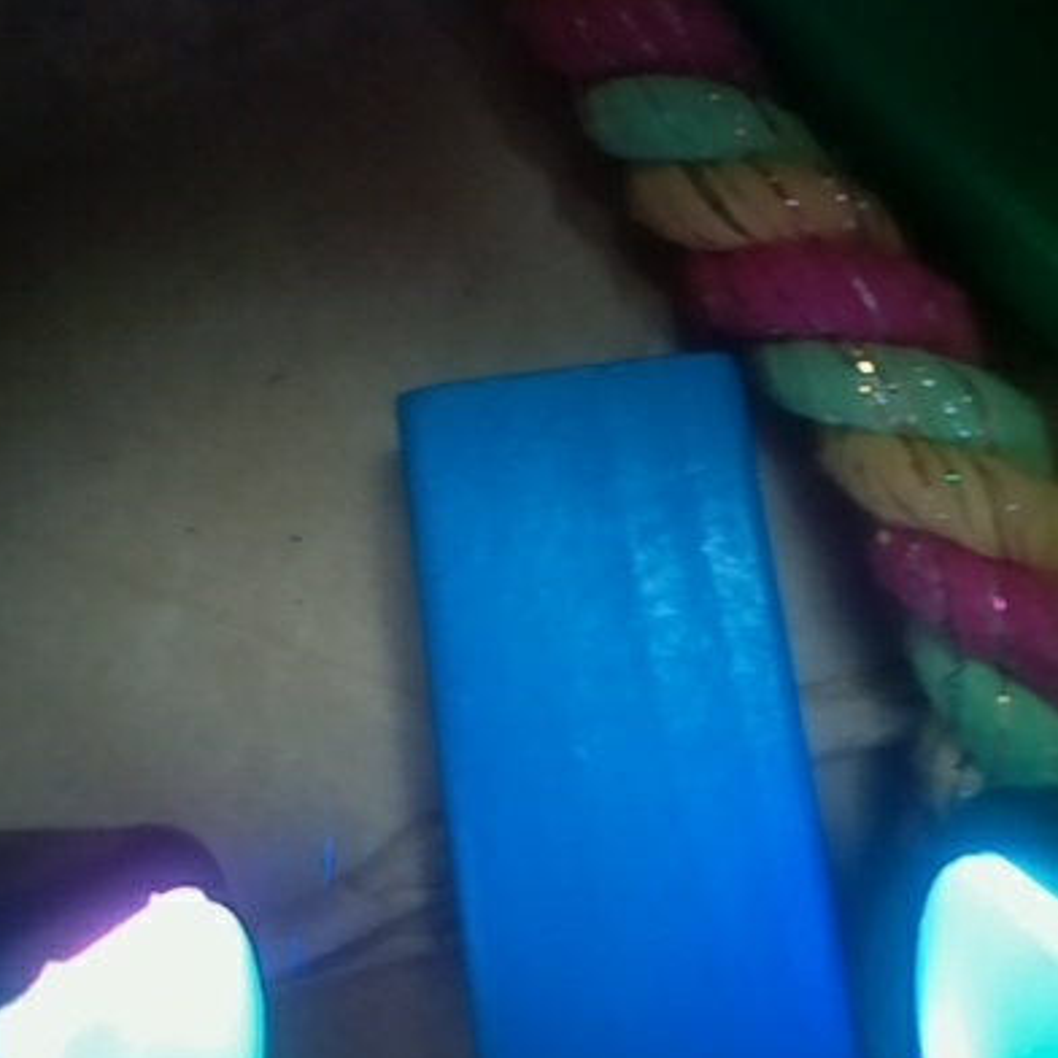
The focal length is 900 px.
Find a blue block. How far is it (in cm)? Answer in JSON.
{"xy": [646, 905], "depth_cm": 7.1}
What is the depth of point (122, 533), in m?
0.090
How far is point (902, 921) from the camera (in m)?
0.087
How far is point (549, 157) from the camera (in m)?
0.100
